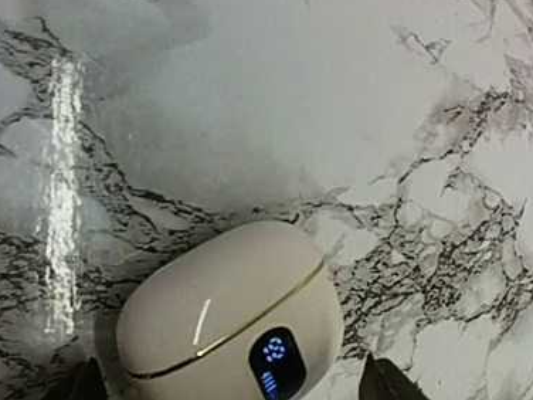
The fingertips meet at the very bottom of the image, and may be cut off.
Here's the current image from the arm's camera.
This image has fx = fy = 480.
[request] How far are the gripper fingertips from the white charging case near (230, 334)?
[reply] The fingertips are 1.5 centimetres from the white charging case near (230, 334).
